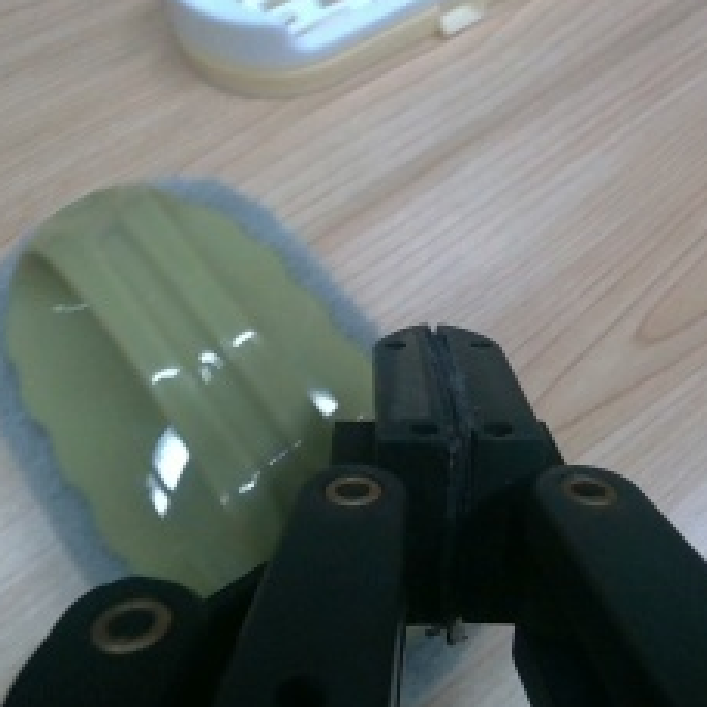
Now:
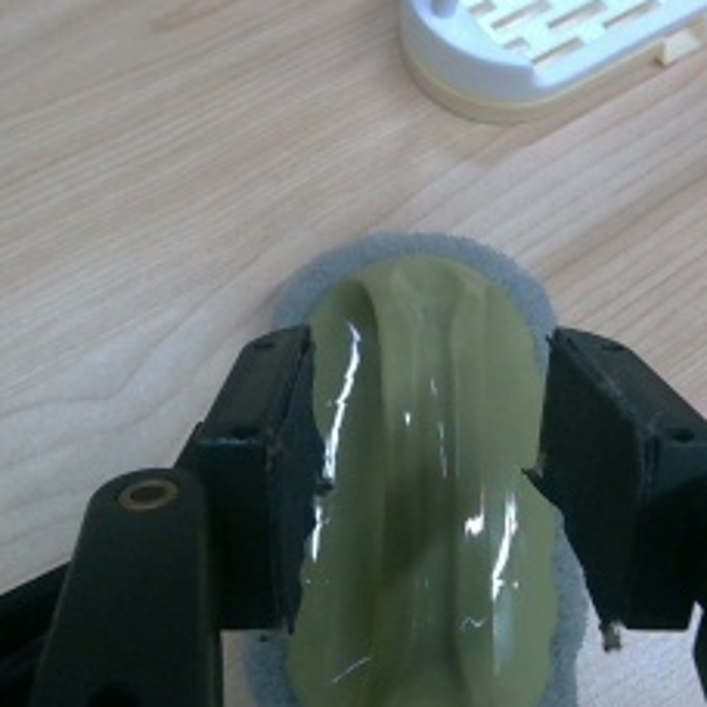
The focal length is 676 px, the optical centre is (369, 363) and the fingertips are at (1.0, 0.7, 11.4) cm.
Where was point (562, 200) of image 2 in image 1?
[341, 161]
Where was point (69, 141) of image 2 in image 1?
out of view
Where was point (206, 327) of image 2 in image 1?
out of view
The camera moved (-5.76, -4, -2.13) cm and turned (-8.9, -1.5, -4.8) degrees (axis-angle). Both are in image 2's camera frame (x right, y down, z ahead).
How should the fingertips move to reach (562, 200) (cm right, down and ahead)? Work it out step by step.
Same point in image 1: (341, 161)
Lens distortion: small
Without the rotation = (341, 161) rotated by (8.9, 1.5, 4.8) degrees = (380, 39)
Disparity in x = 380 - 562 = -182 px
Pixels from centre = 380 - 369 = 11 px
Depth = (focal length × move right - pixels from centre × move ahead) / disparity = (676 × (-5.76) - 11 × (-2.13)) / (-182) = (-3893.76 - (-23.43)) / (-182) = -3870.33 / (-182) = 21.3 cm
Right of the camera = (x - centre x) × depth / focal length = (562 - 369) × 21.3 / 676 = 6.1 cm
Down from the camera = (y - centre y) × depth / focal length = (200 - 363) × 21.3 / 676 = -5.1 cm
Offset = (right, down, depth) - fingertips = (6.1, -5.1, 21.3) - (1.0, 0.7, 11.4) = (5.1, -5.8, 9.9) cm
Is that point where the fingertips would close? no
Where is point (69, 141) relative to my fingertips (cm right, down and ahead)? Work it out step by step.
Same point in image 1: out of view, so can't triangulate
Depth by eye ≈ 21.5 cm
Right of the camera = (x - centre x) × depth / focal length = (69 - 369) × 21.5 / 676 = -9.5 cm
Down from the camera = (y - centre y) × depth / focal length = (141 - 363) × 21.5 / 676 = -7.1 cm
Offset = (right, down, depth) - fingertips = (-9.5, -7.1, 21.5) - (1.0, 0.7, 11.4) = (-10.5, -7.8, 10.1) cm
Is that point where the fingertips would close? no
